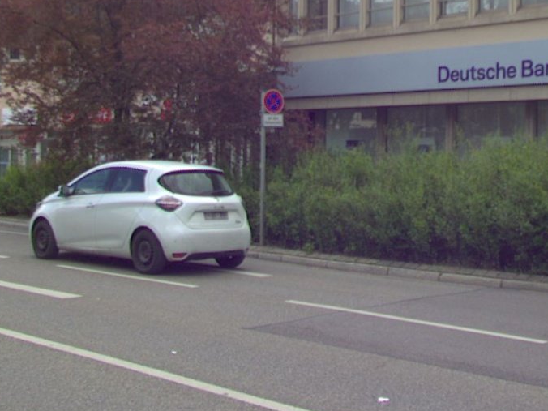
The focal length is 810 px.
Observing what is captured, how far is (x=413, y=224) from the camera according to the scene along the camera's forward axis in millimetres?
11711

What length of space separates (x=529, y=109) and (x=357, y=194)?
581 centimetres

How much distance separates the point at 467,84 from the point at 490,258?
239 inches

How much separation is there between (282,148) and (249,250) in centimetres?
698

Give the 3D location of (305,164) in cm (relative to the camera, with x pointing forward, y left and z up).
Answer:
(1489, -59, 75)

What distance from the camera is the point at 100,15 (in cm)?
1963

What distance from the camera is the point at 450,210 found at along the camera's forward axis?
1166cm

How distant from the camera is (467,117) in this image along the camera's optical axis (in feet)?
63.1

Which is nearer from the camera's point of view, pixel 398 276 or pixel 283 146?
pixel 398 276

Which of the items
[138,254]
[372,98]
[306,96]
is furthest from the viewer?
[306,96]

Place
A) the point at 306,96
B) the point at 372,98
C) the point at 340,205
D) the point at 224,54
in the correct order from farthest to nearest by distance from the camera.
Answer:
the point at 306,96 → the point at 372,98 → the point at 224,54 → the point at 340,205

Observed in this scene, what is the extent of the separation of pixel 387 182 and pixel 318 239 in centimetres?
193

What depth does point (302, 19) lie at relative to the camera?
822 inches

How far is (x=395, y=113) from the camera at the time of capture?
2066cm

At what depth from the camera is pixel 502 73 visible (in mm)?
16890

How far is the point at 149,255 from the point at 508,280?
15.6 feet

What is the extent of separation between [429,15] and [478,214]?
8703 millimetres

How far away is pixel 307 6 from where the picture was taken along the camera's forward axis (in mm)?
20980

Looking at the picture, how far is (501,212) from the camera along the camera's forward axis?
11040 mm

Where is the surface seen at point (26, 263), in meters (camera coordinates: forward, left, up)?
(12.61, 3.74, -0.84)

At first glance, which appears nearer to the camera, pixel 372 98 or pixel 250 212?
pixel 250 212

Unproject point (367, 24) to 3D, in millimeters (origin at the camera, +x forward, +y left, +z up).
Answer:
(19584, -2331, 4323)
